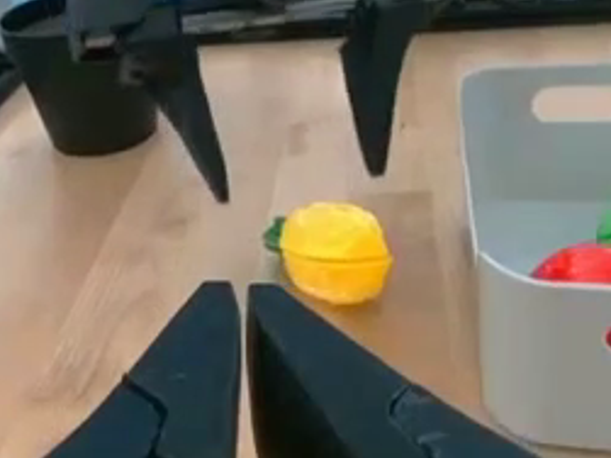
- camera-to-surface at column 59, row 366 distance (cm): 37
- the surface at column 96, row 259 camera range (cm): 44
- Euclidean the surface at column 395, row 191–the surface at column 59, row 366 (cm): 23
- the surface at column 225, row 378 distance from lens (cm): 8
